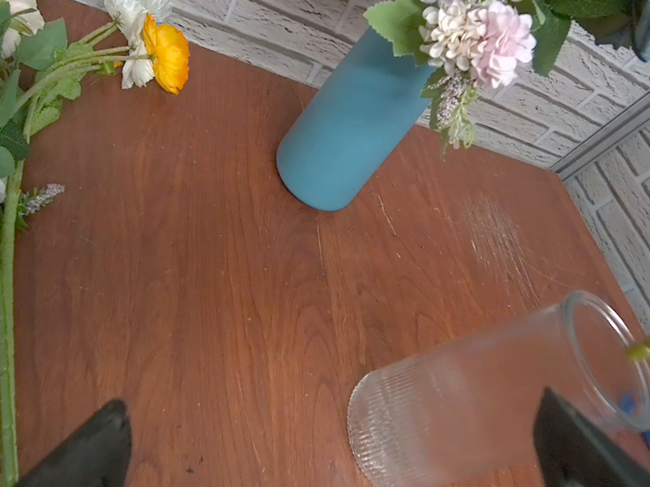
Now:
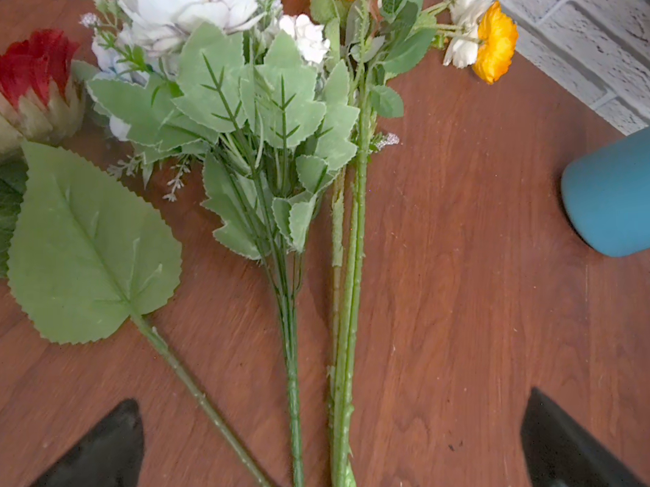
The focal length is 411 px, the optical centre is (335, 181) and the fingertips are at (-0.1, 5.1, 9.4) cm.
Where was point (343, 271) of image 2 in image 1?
out of view
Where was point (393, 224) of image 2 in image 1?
[80, 277]
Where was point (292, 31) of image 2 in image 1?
out of view
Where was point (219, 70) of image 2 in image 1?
out of view
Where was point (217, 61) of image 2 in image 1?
out of view
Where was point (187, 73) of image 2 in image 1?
out of view
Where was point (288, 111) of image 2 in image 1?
out of view
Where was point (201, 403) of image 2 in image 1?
out of view
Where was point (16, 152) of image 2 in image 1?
out of view
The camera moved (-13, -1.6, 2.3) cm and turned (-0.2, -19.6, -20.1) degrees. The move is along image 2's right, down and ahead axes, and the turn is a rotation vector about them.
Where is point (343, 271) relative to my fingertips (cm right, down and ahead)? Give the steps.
Match in image 1: out of view, so can't triangulate
Depth by eye ~ 27.6 cm
Right of the camera ~ 0.6 cm
Down from the camera ~ 5.6 cm
From the fingertips = (right, down, depth) - fingertips = (0.6, 5.6, 27.6) - (-0.1, 5.1, 9.4) = (0.7, 0.5, 18.2) cm
Between the fingers? no
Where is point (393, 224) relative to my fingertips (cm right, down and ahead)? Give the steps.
Match in image 1: (80, 277)
Lens distortion: small
With the camera's turn undone = (80, 277) rotated by (0.2, 19.6, 20.1) degrees = (230, 204)
Disparity in x = 230 - 393 = -163 px
Pixels from centre = 230 - 335 = -105 px
Depth = (focal length * move right - pixels from centre * move ahead) / disparity = (411 * (-13) - (-105) * 2.3) / (-163) = (-5343 - (-241.5)) / (-163) = -5101.5 / (-163) = 31.3 cm
Right of the camera ~ 4.4 cm
Down from the camera ~ 3.0 cm
From the fingertips = (right, down, depth) - fingertips = (4.4, 3.0, 31.3) - (-0.1, 5.1, 9.4) = (4.5, -2.1, 21.9) cm
Between the fingers? no
